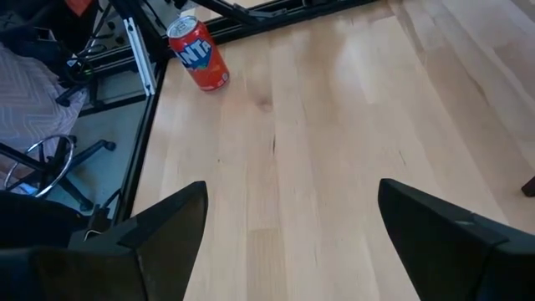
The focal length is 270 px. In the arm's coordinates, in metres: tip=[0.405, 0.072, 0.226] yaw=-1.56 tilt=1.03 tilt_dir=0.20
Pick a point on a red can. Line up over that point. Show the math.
Red can: at (192, 43)
Spot straight below the gripper: (340, 292)
Error right in the image ≈ -0.161 m
Error up in the image ≈ 0.332 m
Image right, in the arm's axes = (cos(yaw), sin(yaw)) = (cos(-1.56), sin(-1.56)) = (0.011, -1.000)
Image up, in the arm's axes = (-sin(yaw), cos(yaw)) = (1.000, 0.011)
Move = error right · image right + error up · image up = -0.161 · (0.011, -1.000) + 0.332 · (1.000, 0.011) = (0.330, 0.165) m
New position = tip + move = (0.405, 0.072) + (0.330, 0.165) = (0.735, 0.237) m
Length of the move = √(0.330² + 0.165²) = 0.369 m
Lined up before moving (within 0.02 m)? 0.369 ≥ 0.02, so no
